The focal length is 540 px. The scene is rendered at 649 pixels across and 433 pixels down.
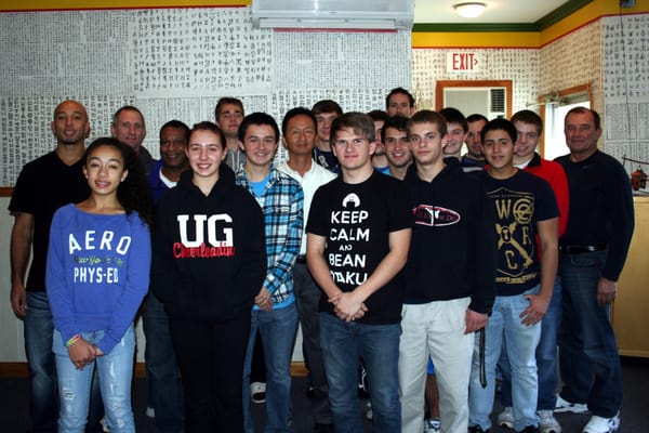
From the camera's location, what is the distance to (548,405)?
102 inches

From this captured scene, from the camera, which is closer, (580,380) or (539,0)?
(580,380)

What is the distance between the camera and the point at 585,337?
8.69 feet

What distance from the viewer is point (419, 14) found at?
580cm

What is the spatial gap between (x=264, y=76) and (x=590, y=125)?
75.3 inches

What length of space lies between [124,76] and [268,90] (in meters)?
0.92

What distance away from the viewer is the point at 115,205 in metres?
2.08

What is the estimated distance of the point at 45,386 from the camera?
244 centimetres

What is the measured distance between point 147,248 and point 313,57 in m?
1.89

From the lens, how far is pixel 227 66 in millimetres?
3465

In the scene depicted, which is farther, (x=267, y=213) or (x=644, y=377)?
(x=644, y=377)

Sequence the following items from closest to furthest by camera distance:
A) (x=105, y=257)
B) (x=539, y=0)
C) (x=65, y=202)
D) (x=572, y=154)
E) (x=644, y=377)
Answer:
1. (x=105, y=257)
2. (x=65, y=202)
3. (x=572, y=154)
4. (x=644, y=377)
5. (x=539, y=0)

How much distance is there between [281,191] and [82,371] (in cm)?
101

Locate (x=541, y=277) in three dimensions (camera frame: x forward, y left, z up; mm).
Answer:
(2436, -970, -273)

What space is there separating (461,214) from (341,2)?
1.81 m

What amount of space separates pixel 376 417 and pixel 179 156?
4.98 feet

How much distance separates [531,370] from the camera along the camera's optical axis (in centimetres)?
239

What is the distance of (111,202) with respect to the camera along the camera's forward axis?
2.07 m

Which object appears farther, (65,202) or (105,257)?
(65,202)

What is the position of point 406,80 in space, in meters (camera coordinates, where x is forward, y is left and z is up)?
(3.44, -0.52, 0.86)

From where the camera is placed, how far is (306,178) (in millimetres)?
2555

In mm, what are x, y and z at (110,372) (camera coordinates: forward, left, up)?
(1957, 768, -562)

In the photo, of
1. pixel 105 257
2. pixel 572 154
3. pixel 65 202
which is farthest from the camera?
pixel 572 154
